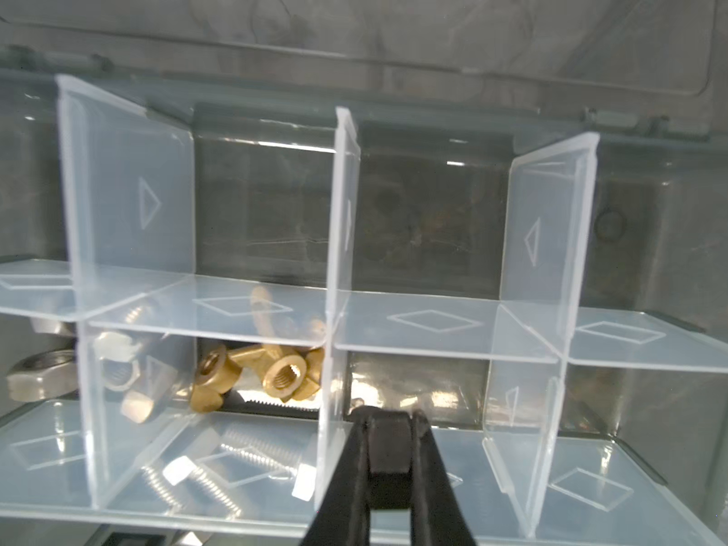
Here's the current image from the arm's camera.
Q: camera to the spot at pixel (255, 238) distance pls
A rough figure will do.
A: 15 centimeters
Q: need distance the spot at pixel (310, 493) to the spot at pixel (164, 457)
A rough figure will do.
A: 6 centimeters
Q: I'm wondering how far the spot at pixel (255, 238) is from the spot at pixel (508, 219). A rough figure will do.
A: 12 centimeters
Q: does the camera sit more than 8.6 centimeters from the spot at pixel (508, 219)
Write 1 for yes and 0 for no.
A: 1
